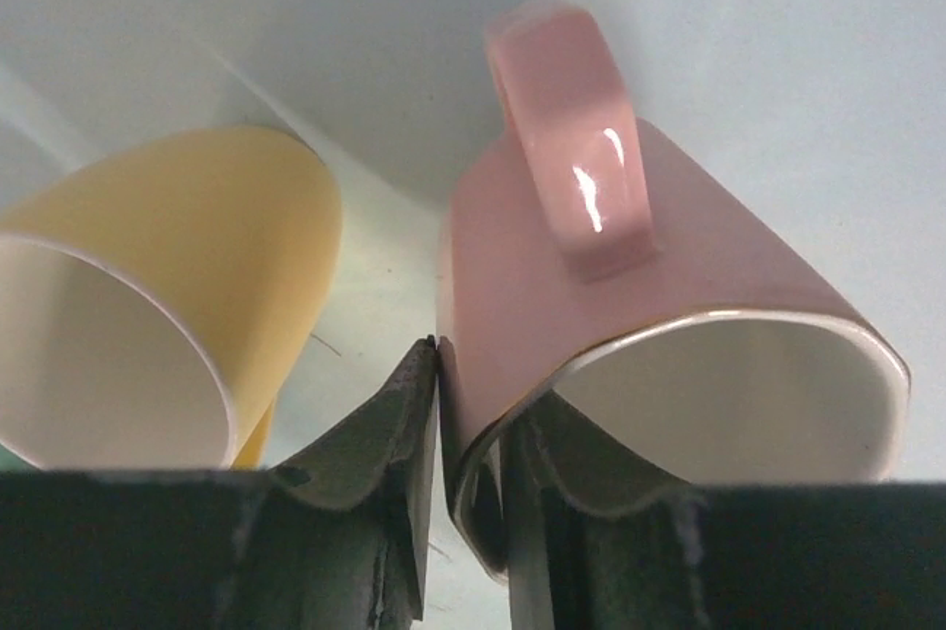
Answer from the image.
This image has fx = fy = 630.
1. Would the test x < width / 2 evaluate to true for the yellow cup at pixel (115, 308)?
yes
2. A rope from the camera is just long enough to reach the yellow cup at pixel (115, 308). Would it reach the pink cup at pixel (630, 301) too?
yes
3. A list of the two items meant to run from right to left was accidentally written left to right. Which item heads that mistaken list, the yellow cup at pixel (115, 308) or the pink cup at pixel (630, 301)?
the yellow cup
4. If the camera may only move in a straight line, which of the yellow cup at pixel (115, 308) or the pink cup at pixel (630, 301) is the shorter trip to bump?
the pink cup
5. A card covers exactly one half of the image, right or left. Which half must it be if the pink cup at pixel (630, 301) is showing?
left
